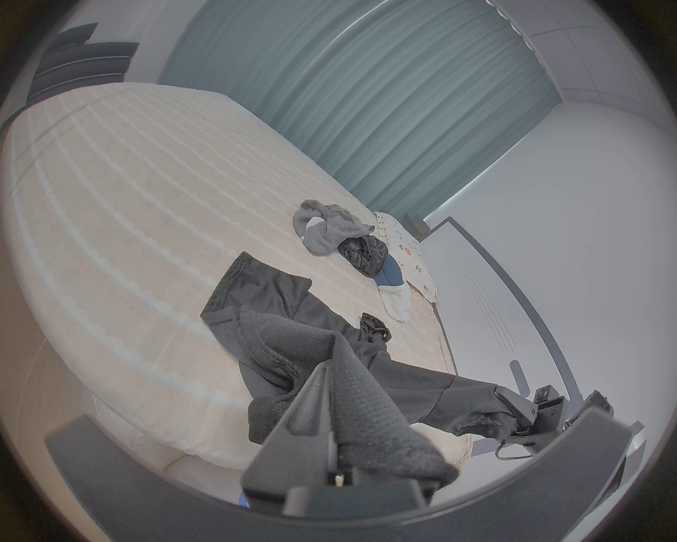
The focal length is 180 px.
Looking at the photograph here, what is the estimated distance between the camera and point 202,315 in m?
0.22

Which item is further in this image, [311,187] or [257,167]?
[311,187]

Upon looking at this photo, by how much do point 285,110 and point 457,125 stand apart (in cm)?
145.5

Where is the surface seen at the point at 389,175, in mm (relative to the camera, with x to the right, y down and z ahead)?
(466, -847, 1486)

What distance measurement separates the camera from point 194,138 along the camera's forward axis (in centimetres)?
39.8

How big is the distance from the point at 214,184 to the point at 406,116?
1.55 metres

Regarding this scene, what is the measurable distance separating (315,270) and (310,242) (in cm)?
8.0

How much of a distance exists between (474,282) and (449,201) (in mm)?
1016

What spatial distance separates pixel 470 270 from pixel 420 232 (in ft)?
2.16

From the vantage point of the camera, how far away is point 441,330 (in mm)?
839

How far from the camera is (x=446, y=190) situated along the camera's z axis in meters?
1.50

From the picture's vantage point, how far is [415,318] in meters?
0.73

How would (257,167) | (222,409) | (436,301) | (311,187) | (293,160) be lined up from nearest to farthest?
(222,409)
(257,167)
(311,187)
(293,160)
(436,301)

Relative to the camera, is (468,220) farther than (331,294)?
Yes

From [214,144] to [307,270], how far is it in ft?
1.75

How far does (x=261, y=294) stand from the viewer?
0.30 m

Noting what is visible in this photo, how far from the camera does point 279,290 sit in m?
0.33

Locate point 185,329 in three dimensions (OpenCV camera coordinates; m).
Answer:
(-0.200, 0.078, 0.191)

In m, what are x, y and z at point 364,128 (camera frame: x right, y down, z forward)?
(0.220, -1.157, 1.257)

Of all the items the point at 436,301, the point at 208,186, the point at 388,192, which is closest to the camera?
the point at 208,186

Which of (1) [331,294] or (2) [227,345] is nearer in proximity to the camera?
(2) [227,345]

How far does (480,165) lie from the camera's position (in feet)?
4.20

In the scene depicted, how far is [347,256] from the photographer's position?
61.0cm
